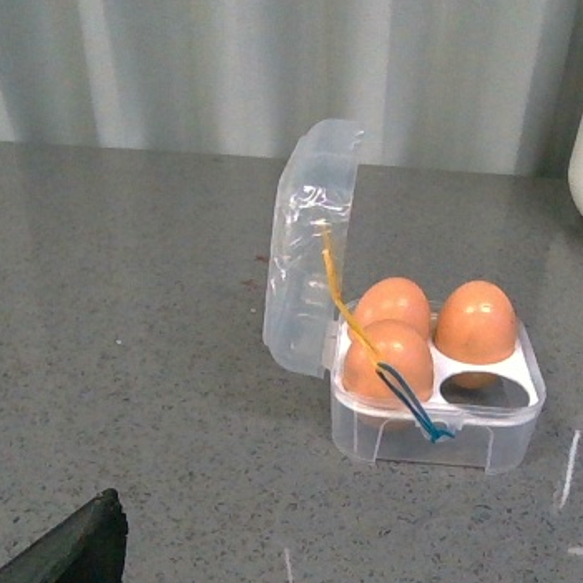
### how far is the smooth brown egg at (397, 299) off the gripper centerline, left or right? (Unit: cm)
2.2 cm right to line up with the smooth brown egg at (397, 299).

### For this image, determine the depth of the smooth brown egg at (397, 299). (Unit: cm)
Somewhere near 33.0 cm.

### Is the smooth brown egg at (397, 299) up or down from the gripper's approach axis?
For pointing at the smooth brown egg at (397, 299), the required vertical shift in the tool frame is down.

